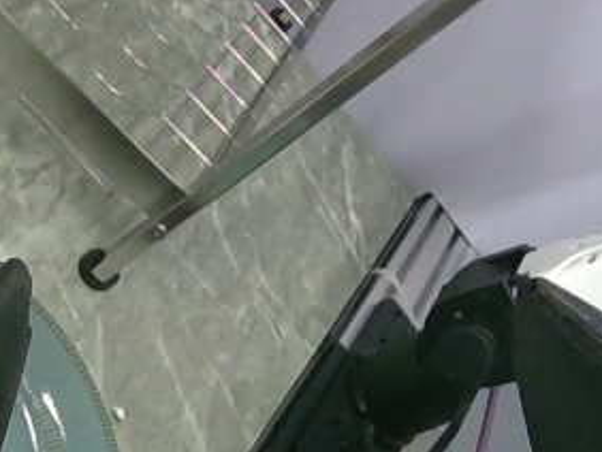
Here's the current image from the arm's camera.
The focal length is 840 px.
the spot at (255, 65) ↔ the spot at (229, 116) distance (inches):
3.1
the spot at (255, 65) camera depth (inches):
27.3
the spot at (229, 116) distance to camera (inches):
24.9
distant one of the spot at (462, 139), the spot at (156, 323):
spot at (462, 139)
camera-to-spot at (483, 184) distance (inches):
31.4
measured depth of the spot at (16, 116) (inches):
18.7
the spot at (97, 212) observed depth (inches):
19.2
